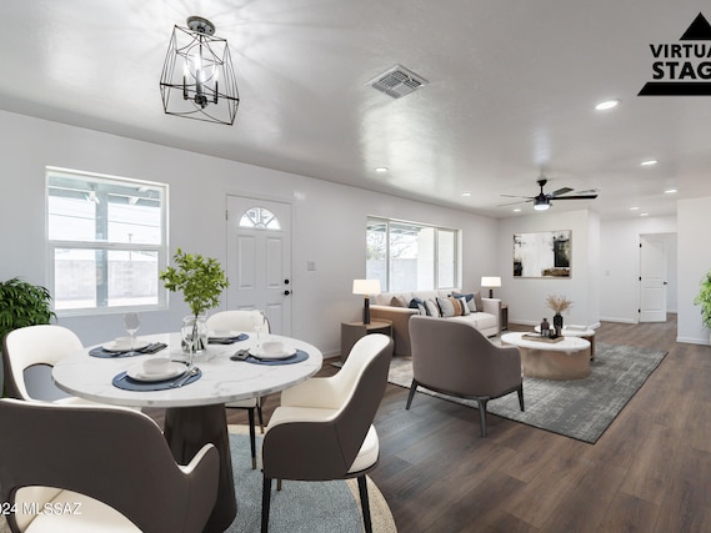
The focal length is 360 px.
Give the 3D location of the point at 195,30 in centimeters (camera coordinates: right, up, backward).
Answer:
(-80, 118, -184)

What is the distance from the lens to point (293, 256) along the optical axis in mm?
4681

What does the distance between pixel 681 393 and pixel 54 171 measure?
622 cm

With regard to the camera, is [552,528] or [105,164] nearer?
[552,528]

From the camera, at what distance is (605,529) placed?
1676 millimetres

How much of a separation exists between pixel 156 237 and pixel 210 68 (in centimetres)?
208

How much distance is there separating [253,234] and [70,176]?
171 centimetres

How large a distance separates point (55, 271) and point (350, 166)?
9.86 feet

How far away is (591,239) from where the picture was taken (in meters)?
7.07

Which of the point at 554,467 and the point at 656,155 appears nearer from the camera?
the point at 554,467

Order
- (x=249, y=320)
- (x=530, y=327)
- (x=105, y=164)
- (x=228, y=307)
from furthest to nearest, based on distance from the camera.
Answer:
1. (x=530, y=327)
2. (x=228, y=307)
3. (x=105, y=164)
4. (x=249, y=320)

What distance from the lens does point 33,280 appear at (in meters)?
3.05

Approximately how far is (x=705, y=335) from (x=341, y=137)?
6.62m

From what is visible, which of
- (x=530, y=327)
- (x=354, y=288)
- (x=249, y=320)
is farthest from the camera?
(x=530, y=327)

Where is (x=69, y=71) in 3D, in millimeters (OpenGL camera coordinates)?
(-1769, 1210, -2324)

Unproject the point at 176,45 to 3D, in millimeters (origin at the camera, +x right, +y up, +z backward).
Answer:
(-968, 1206, -2012)

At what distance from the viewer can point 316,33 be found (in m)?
1.86

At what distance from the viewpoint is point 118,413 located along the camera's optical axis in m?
0.91

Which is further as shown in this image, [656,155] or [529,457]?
[656,155]

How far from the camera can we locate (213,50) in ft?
6.68

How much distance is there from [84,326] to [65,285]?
398 mm

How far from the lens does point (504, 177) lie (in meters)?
4.67

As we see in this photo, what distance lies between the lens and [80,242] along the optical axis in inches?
131
